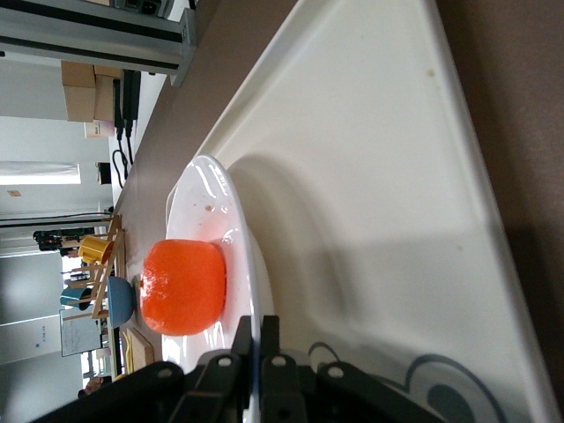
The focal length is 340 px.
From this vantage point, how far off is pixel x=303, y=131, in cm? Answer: 17.8 cm
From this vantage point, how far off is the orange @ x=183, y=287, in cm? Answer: 21.7 cm
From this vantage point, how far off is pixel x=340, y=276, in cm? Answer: 15.9 cm
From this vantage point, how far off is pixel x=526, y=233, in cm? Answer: 9.3 cm
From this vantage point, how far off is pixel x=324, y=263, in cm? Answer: 16.8 cm
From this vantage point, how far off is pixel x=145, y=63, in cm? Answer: 34.7 cm
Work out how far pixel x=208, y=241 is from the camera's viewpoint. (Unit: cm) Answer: 26.6 cm
